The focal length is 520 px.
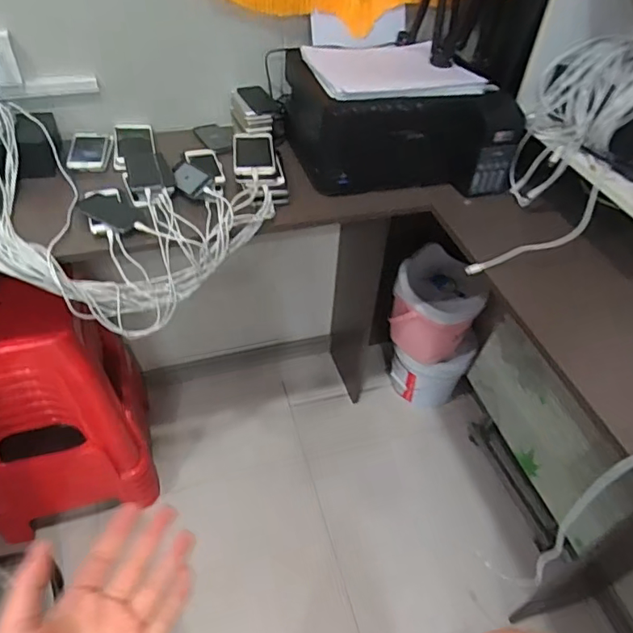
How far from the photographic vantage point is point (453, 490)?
4.775ft

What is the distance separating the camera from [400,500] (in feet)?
4.700

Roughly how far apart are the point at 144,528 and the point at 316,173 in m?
0.745

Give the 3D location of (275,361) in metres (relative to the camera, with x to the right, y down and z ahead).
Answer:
(-0.139, 0.152, 1.756)

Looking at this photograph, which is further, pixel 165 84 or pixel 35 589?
pixel 165 84

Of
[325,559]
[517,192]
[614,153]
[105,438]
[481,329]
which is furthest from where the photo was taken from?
[481,329]

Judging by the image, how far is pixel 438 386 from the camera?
1591mm

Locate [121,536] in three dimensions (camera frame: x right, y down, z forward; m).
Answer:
(-0.138, 0.156, 0.365)

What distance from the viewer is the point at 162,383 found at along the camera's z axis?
5.494ft

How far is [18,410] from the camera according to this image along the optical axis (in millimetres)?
1073

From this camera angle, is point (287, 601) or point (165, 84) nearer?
point (165, 84)

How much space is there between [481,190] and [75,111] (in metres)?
0.822

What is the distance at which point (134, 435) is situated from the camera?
50.09 inches

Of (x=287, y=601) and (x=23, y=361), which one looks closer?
(x=23, y=361)

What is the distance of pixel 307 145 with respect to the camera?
101.6cm

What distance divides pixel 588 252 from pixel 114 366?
1.053 m

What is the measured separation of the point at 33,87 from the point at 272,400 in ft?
3.496

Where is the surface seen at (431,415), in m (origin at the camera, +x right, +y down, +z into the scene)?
(0.356, 0.306, 1.597)

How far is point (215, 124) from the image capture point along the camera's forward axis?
44.97 inches

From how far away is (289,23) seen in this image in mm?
1039

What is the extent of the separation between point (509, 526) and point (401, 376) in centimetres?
51.4

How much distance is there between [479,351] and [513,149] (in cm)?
68.6

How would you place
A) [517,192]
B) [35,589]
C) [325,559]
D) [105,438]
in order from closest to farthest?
[35,589], [517,192], [105,438], [325,559]
